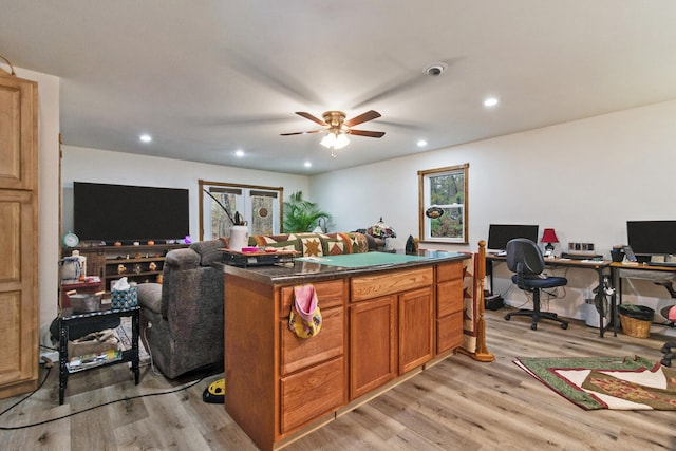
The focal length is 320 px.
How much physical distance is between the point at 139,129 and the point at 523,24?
4.42m

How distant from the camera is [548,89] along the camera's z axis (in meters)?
3.01

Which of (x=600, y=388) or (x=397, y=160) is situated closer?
(x=600, y=388)

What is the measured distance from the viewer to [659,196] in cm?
340

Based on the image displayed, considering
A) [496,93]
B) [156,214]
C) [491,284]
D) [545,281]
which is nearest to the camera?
[496,93]

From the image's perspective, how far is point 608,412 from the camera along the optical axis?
2.00 m

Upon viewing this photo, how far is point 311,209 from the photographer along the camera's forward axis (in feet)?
25.9

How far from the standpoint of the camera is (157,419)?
1.89 metres

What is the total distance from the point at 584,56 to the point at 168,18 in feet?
9.77

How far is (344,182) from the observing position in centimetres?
713

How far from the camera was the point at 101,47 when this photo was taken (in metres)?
2.30

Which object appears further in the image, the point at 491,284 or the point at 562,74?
the point at 491,284

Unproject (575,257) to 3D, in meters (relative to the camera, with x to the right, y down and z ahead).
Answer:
(2.85, 0.38, 3.80)

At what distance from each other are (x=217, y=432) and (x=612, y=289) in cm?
393

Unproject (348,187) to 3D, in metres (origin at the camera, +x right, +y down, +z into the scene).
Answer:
(0.22, -0.85, 7.04)

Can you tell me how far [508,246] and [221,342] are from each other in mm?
3355

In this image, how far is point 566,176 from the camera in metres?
4.04

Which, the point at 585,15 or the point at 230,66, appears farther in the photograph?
the point at 230,66

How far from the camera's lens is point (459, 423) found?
6.15 feet

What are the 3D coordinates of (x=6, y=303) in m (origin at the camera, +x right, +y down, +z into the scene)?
(-2.21, 0.52, 2.11)

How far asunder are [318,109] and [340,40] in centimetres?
131

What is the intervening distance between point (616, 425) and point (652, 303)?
2402mm

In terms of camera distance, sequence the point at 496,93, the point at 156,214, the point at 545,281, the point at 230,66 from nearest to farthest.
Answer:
the point at 230,66
the point at 496,93
the point at 545,281
the point at 156,214
